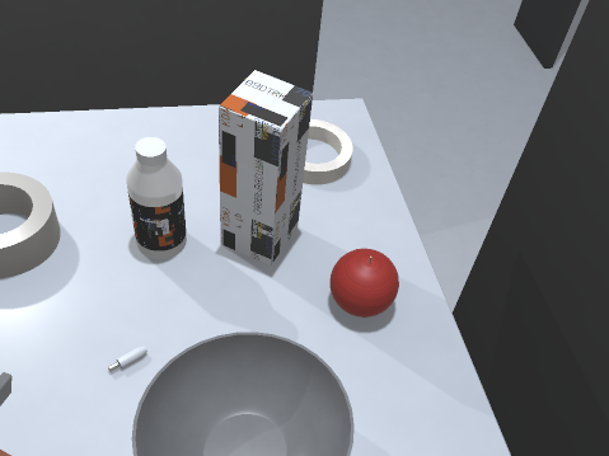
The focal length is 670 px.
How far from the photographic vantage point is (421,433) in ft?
2.210

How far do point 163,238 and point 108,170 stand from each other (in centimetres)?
16.8

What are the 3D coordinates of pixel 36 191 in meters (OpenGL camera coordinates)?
(-0.297, 0.040, -0.787)

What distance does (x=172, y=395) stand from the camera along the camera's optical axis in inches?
25.44

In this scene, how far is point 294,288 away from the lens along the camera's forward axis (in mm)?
784

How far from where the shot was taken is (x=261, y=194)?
72.4 cm

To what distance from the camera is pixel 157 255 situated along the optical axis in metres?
0.793

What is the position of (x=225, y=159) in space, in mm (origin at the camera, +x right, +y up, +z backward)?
(-81, 71, -712)

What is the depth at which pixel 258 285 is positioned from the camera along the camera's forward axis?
783 mm

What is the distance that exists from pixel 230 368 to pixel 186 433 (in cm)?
7.3

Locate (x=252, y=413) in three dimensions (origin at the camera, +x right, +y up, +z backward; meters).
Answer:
(-0.051, -0.185, -0.672)

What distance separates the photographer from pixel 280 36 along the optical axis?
128.9 cm

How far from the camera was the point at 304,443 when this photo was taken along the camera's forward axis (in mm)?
649

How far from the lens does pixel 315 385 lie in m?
0.660
